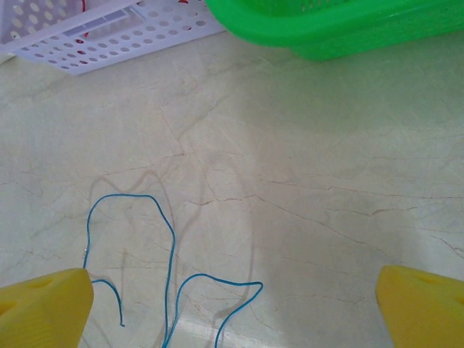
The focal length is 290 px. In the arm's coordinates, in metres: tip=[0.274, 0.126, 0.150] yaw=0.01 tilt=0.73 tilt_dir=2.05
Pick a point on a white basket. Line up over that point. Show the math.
White basket: pixel (51, 32)
Spot straight below the gripper: (299, 249)
Offset right in the image ≈ -0.191 m
Offset up in the image ≈ 0.187 m
Image right, in the arm's axes = (cos(yaw), sin(yaw)) = (cos(0.01), sin(0.01)) = (1.000, 0.010)
Image up, in the arm's axes = (-sin(yaw), cos(yaw)) = (-0.010, 1.000)
Move = offset right × image right + offset up × image up = -0.191 × (1.000, 0.010) + 0.187 × (-0.010, 1.000) = (-0.193, 0.185) m
Goal = tip + move = (0.274, 0.126) + (-0.193, 0.185) = (0.081, 0.311) m
Distance to move = √((-0.193)² + 0.185²) = 0.267 m
Lined up before moving (within 0.02 m)? 0.267 ≥ 0.02, so no
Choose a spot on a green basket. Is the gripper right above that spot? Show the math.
Green basket: pixel (321, 29)
Spot straight below the gripper: (299, 249)
Offset right in the image ≈ 0.032 m
Offset up in the image ≈ 0.113 m
Image right, in the arm's axes = (cos(yaw), sin(yaw)) = (cos(0.01), sin(0.01)) = (1.000, 0.010)
Image up, in the arm's axes = (-sin(yaw), cos(yaw)) = (-0.010, 1.000)
Move = offset right × image right + offset up × image up = 0.032 × (1.000, 0.010) + 0.113 × (-0.010, 1.000) = (0.031, 0.113) m
Goal = tip + move = (0.274, 0.126) + (0.031, 0.113) = (0.305, 0.239) m
Distance to move = √(0.031² + 0.113²) = 0.117 m
Lined up (within 0.02 m)? 0.117 ≥ 0.02, so no
